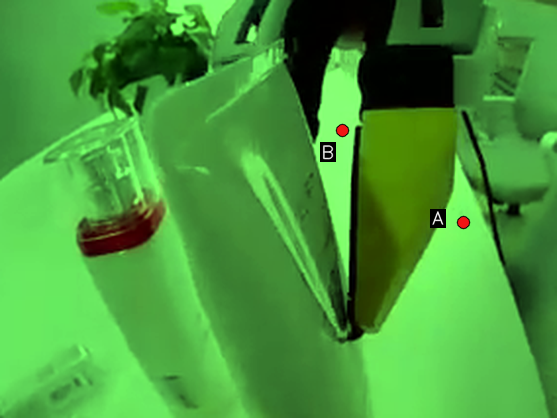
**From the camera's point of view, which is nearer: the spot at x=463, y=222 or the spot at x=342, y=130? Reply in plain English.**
Looking at the spot at x=463, y=222 and the spot at x=342, y=130, what sits nearer the lens is the spot at x=463, y=222.

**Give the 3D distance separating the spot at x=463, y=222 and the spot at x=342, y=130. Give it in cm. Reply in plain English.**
Going straight from the spot at x=463, y=222 to the spot at x=342, y=130 covers 34.7 cm.

